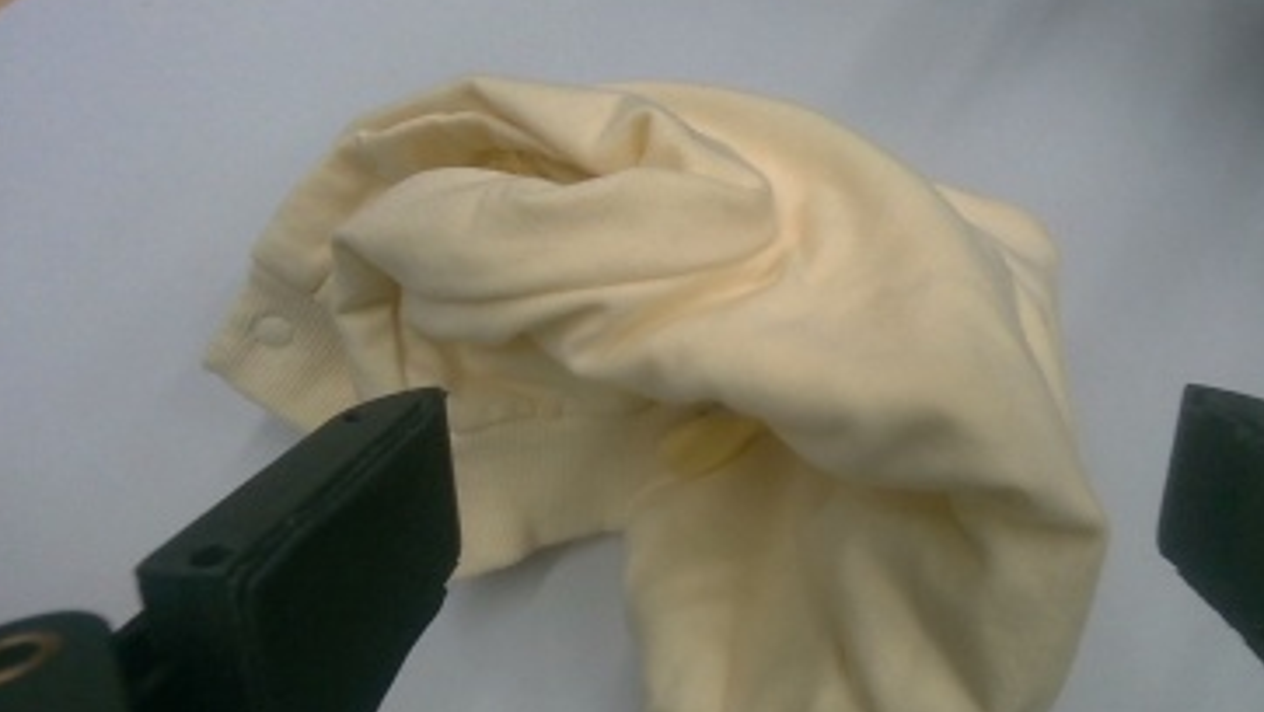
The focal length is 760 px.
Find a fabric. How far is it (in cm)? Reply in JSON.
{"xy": [728, 326], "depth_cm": 13.5}
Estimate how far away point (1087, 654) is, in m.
0.215
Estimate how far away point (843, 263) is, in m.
0.144
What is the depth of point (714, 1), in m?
0.304
